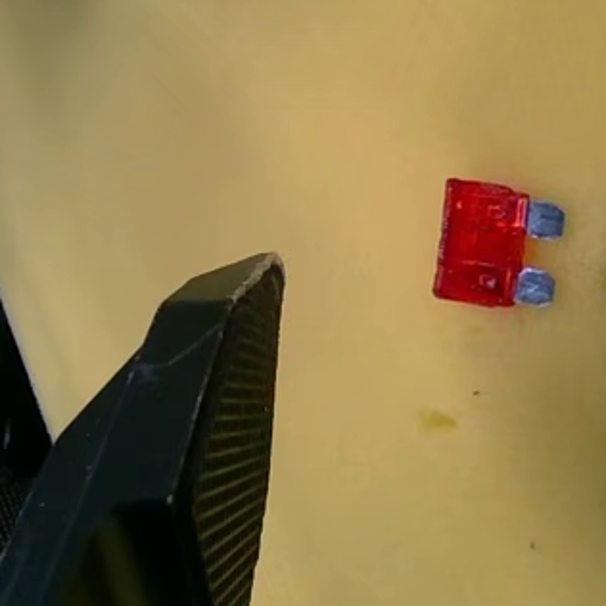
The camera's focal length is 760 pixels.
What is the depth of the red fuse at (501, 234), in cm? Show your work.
Physical size ≈ 1.7 cm
Opposite edges: (491, 305), (508, 189)
Size in pixels = sqrt((508 - 491)^2 + (305 - 189)^2) = 117 px
Distance from the camera = focal length * physical size / size in pixels = 760 * 1.7 / 117 = 11.0 cm
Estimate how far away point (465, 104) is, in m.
0.122
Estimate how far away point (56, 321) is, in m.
0.215
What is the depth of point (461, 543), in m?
0.119
